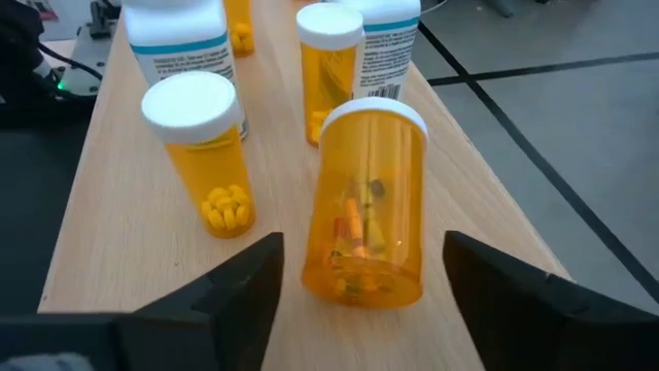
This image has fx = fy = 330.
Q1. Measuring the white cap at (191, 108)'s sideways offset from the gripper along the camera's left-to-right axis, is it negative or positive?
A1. negative

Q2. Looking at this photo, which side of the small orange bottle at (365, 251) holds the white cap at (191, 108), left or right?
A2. left

